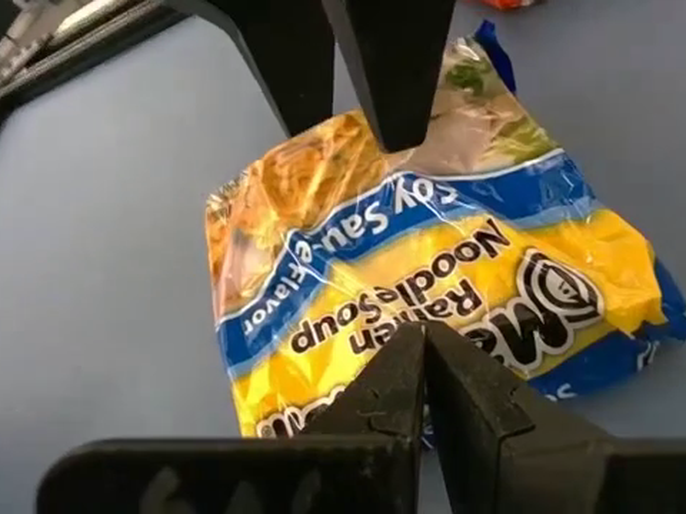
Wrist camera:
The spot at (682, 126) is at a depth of 12.0 cm.
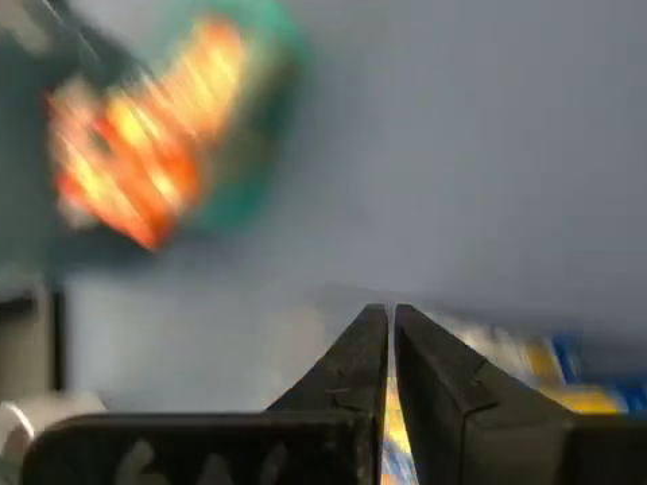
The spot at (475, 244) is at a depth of 27.0 cm.
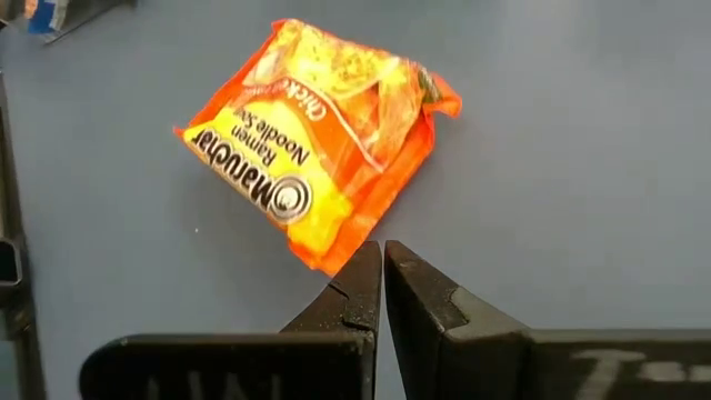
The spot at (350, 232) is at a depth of 17.2 cm.
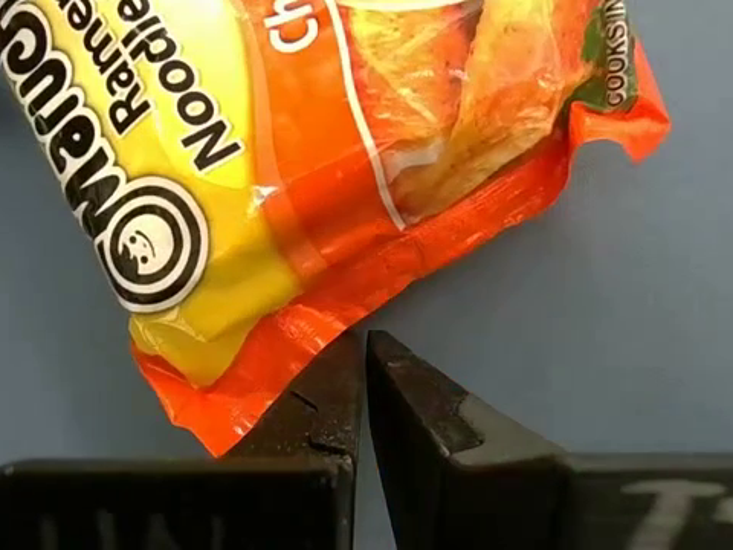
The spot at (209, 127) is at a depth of 9.3 cm.
